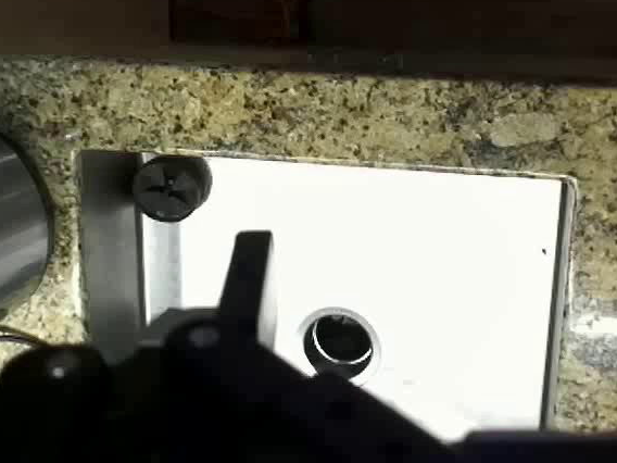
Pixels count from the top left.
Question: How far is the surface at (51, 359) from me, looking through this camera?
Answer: Around 10.8 cm.

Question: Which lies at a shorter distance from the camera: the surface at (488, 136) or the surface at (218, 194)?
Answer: The surface at (488, 136).

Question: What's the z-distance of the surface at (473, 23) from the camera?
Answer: Around 154.2 cm.

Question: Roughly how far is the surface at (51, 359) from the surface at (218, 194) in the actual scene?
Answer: Around 88.9 cm.

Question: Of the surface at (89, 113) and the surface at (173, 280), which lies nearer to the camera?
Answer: The surface at (89, 113).

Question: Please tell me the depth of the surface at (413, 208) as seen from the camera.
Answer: Around 93.7 cm.

